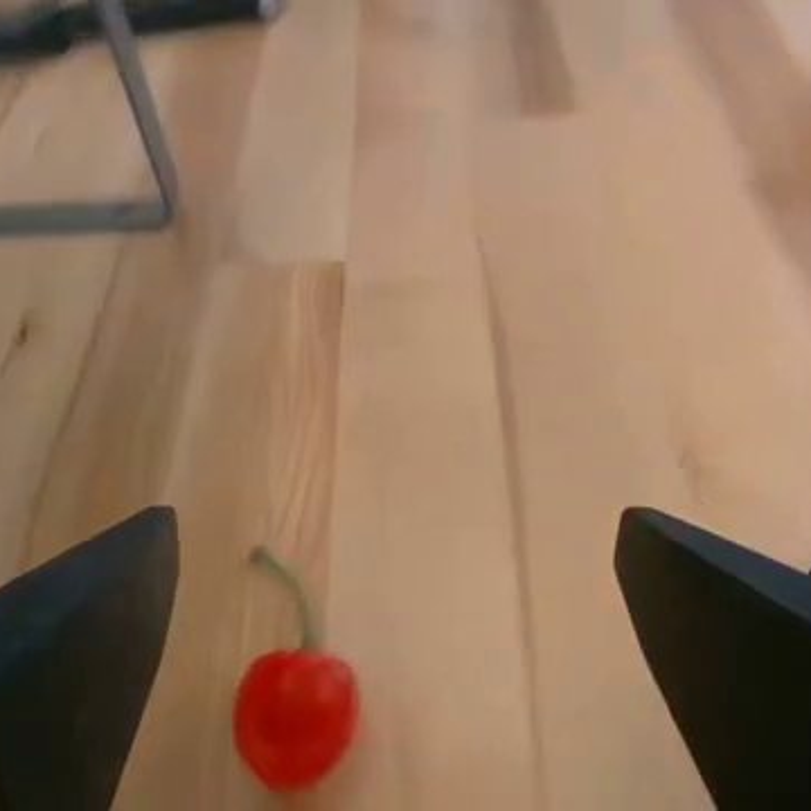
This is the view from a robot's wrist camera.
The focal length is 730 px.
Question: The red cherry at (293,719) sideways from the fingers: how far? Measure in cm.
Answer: About 2.0cm left, I think.

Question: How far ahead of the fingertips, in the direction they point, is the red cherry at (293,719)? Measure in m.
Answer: The red cherry at (293,719) is 0.014m ahead.

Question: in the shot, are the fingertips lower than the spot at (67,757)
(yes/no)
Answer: No.

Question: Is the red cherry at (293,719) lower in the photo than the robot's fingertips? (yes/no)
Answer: Yes.

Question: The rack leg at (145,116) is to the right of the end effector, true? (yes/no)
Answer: No.

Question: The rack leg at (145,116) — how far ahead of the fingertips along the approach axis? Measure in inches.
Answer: The rack leg at (145,116) is 7.3in ahead.

